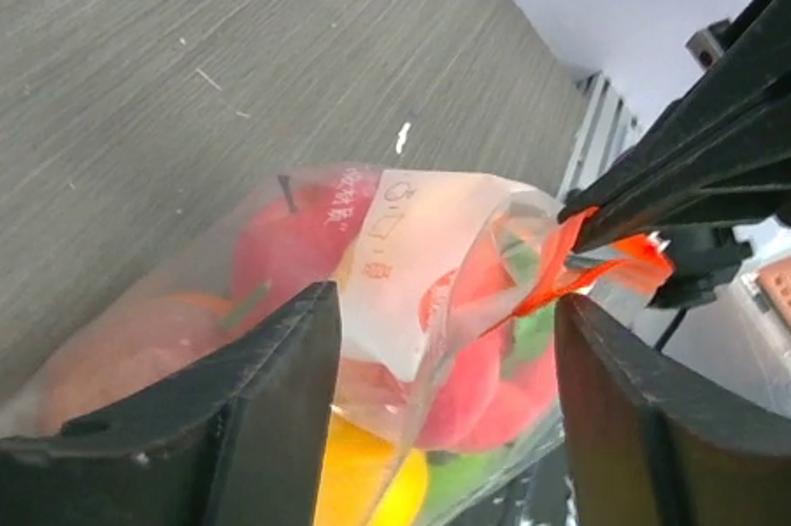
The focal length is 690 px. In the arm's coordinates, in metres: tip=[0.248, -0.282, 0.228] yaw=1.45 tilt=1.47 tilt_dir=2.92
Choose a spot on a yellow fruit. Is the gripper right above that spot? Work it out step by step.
Yellow fruit: at (362, 516)
Going straight down, the gripper lands at: (87, 453)
Gap right in the image ≈ 0.042 m
Gap up in the image ≈ -0.032 m
Image right, in the arm's axes = (cos(yaw), sin(yaw)) = (cos(1.45), sin(1.45)) = (0.121, 0.993)
Image up, in the arm's axes = (-sin(yaw), cos(yaw)) = (-0.993, 0.121)
Move = gap right × image right + gap up × image up = 0.042 × (0.121, 0.993) + (-0.032) × (-0.993, 0.121) = (0.037, 0.038) m
Goal = tip + move = (0.248, -0.282) + (0.037, 0.038) = (0.285, -0.244) m
Length of the move = √(0.037² + 0.038²) = 0.053 m
Lined up (within 0.02 m)? 0.053 ≥ 0.02, so no
